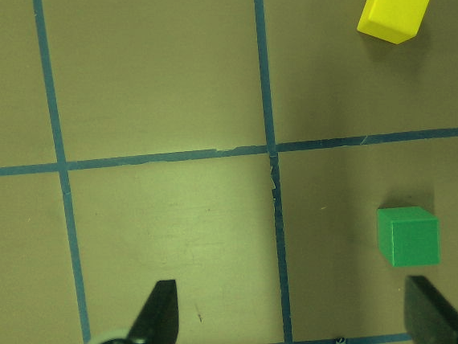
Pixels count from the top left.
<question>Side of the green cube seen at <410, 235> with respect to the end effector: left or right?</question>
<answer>right</answer>
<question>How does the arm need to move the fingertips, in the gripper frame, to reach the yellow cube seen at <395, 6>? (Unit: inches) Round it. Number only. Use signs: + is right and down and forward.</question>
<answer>5, -7, 8</answer>
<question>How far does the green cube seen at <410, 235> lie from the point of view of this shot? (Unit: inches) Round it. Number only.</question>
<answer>15</answer>
